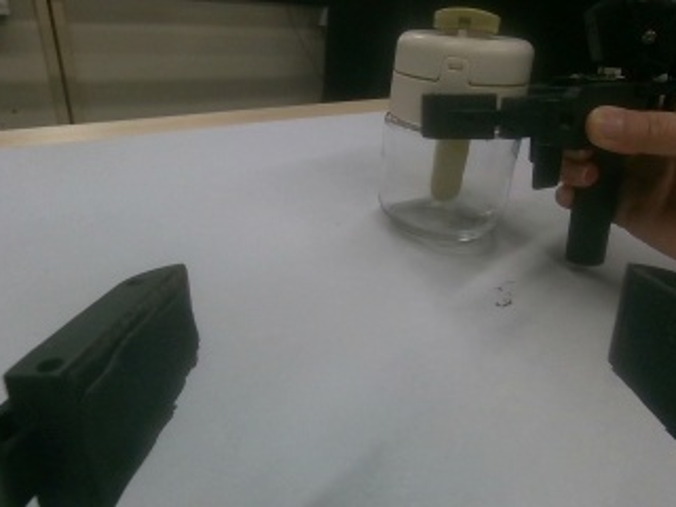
Question: Taking depth into account, what's the distance between the jar at (448,159) and the surface at (655,34)?
Options: 1.2 inches | 8.6 inches | 2.3 inches | 4.5 inches
Answer: 4.5 inches

Question: Depth of the surface at (227,408) from the viewer?
Options: 10.9 inches | 2.8 inches | 6.9 inches | 4.4 inches
Answer: 6.9 inches

Question: What is the range offset of the surface at (222,172) behind the surface at (586,326)?
Options: 3.9 inches | 1.1 inches | 2.6 inches | 1.7 inches
Answer: 3.9 inches

Question: How far off is the jar at (448,159) from whoever took this picture?
Options: 6.6 inches | 4.4 inches | 10.1 inches | 15.3 inches
Answer: 10.1 inches

Question: Does the surface at (320,396) lie beyond 14 inches of the camera?
Options: No | Yes
Answer: No

Question: From this vantage point, how far off is the surface at (484,74)?
Options: 9.4 inches | 2.1 inches | 4.4 inches
Answer: 9.4 inches

Question: Please tell me the depth of the surface at (655,34) as seen from the camera.
Options: 8.4 inches | 14.7 inches
Answer: 8.4 inches

Question: how far is it the surface at (227,408) to the surface at (653,151)
Options: 12.8 inches | 8.6 inches | 5.8 inches | 19.0 inches
Answer: 8.6 inches

